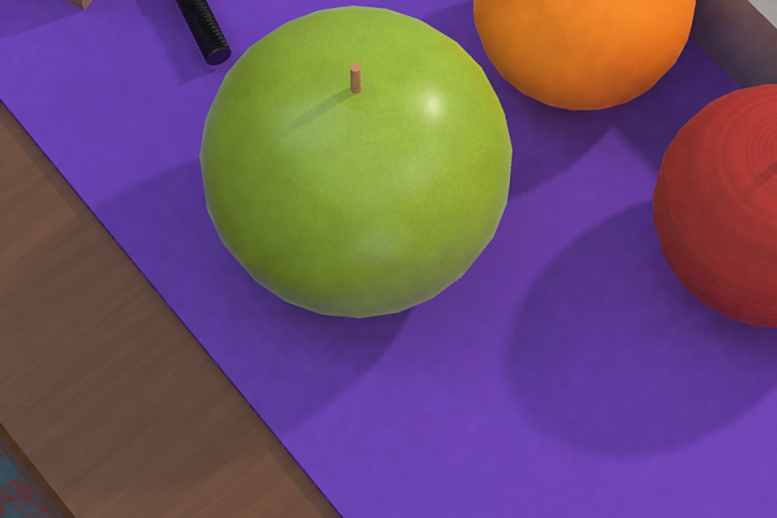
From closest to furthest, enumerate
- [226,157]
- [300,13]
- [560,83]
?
[226,157], [560,83], [300,13]

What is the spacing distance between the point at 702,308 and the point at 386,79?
0.12 metres

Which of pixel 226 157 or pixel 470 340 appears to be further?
pixel 470 340

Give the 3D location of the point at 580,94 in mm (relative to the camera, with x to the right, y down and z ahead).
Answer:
(51, -44, 536)

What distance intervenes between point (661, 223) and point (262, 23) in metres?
0.14

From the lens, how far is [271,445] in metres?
0.53

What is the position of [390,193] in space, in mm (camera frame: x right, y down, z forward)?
(0, -15, 480)

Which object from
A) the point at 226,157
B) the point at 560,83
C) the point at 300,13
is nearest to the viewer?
the point at 226,157

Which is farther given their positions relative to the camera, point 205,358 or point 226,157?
point 205,358

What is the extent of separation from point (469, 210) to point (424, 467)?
0.07m

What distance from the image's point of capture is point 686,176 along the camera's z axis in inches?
19.87

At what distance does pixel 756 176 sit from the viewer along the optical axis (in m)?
0.49

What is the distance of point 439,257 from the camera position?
494 millimetres

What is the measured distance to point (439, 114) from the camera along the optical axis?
0.49 metres

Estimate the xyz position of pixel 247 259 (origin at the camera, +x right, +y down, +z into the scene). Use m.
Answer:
(-0.035, 0.000, 0.501)

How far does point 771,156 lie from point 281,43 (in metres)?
0.12

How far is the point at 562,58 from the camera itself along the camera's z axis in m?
0.53

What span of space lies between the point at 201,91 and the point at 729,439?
174mm

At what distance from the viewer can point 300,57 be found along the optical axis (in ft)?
1.61

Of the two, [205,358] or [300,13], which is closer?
[205,358]

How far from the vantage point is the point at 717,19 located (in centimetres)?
55.8

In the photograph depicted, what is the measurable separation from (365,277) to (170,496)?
0.08m

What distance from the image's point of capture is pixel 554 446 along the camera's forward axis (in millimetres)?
523
